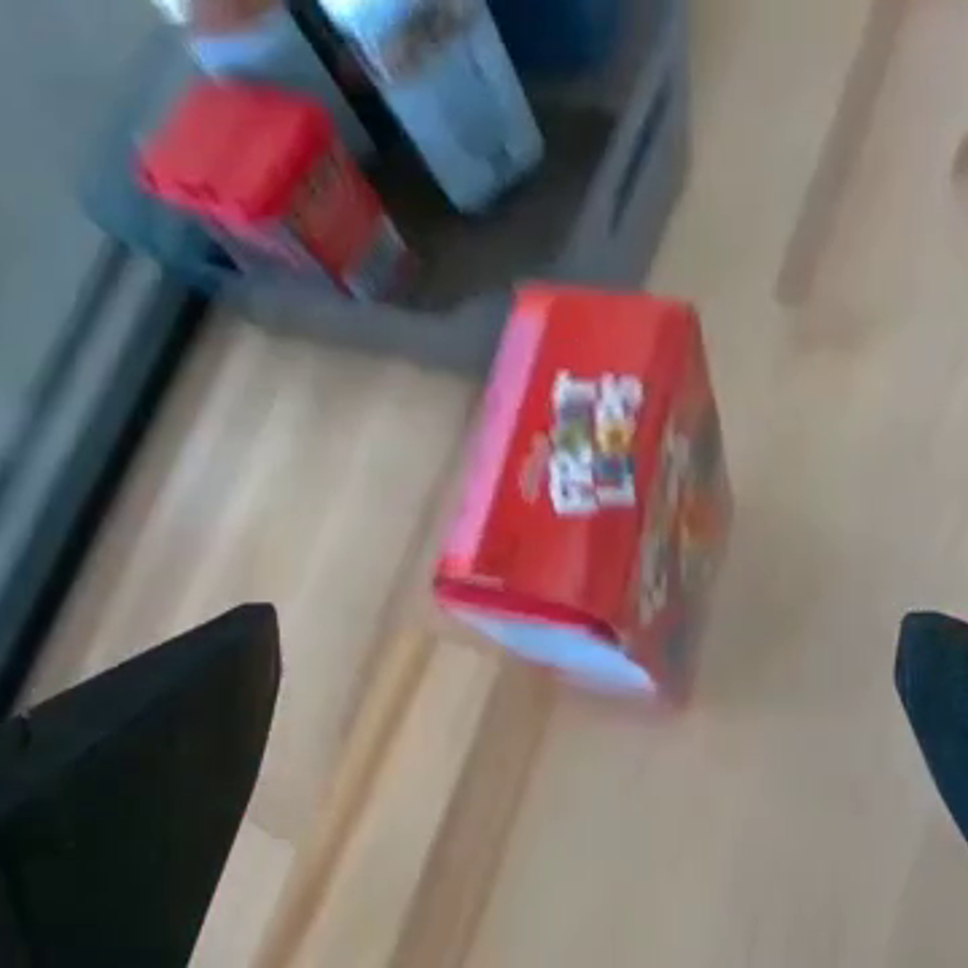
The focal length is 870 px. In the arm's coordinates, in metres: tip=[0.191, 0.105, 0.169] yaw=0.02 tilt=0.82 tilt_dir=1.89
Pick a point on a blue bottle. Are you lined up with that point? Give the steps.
Blue bottle: at (431, 52)
Where the gripper would land if it went straight down: (724, 781)
Error right in the picture ≈ -0.058 m
Error up in the picture ≈ 0.209 m
Picture right, in the arm's axes = (cos(yaw), sin(yaw)) = (cos(0.02), sin(0.02)) = (1.000, 0.020)
Picture up, in the arm's axes = (-sin(yaw), cos(yaw)) = (-0.020, 1.000)
Move = error right × picture right + error up × picture up = -0.058 × (1.000, 0.020) + 0.209 × (-0.020, 1.000) = (-0.062, 0.208) m
New position = tip + move = (0.191, 0.105) + (-0.062, 0.208) = (0.129, 0.313) m
Length of the move = √((-0.062)² + 0.208²) = 0.217 m
Lined up (within 0.02 m)? 0.217 ≥ 0.02, so no
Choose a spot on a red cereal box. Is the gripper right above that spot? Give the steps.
Red cereal box: at (246, 159)
Where the gripper would land if it went straight down: (724, 781)
Error right in the picture ≈ -0.120 m
Error up in the picture ≈ 0.182 m
Picture right, in the arm's axes = (cos(yaw), sin(yaw)) = (cos(0.02), sin(0.02)) = (1.000, 0.020)
Picture up, in the arm's axes = (-sin(yaw), cos(yaw)) = (-0.020, 1.000)
Move = error right × picture right + error up × picture up = -0.120 × (1.000, 0.020) + 0.182 × (-0.020, 1.000) = (-0.124, 0.180) m
New position = tip + move = (0.191, 0.105) + (-0.124, 0.180) = (0.067, 0.285) m
Length of the move = √((-0.124)² + 0.180²) = 0.219 m
Lined up (within 0.02 m)? 0.219 ≥ 0.02, so no
